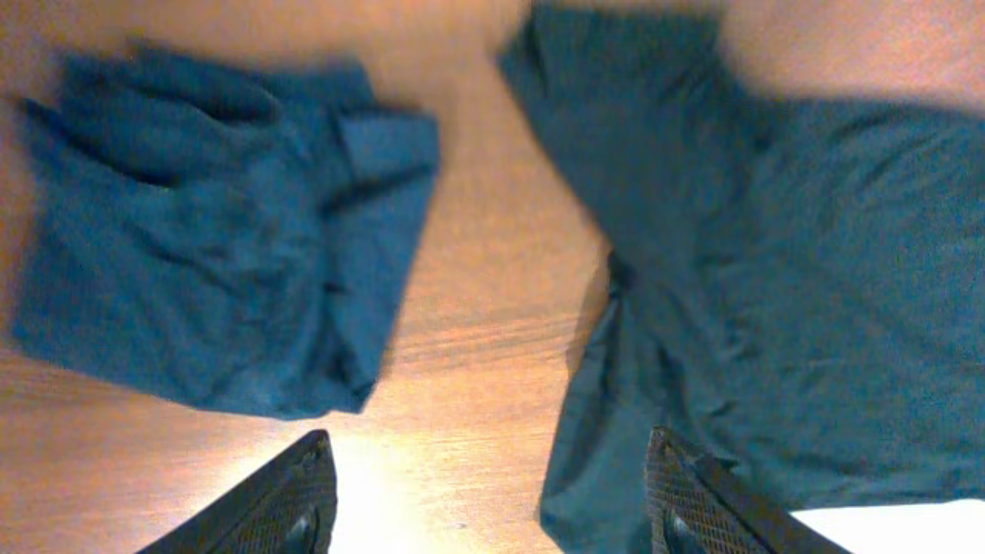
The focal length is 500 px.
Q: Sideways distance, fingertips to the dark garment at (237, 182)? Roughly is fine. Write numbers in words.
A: Seven inches left.
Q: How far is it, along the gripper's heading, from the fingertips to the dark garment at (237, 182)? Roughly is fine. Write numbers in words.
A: Eleven inches.
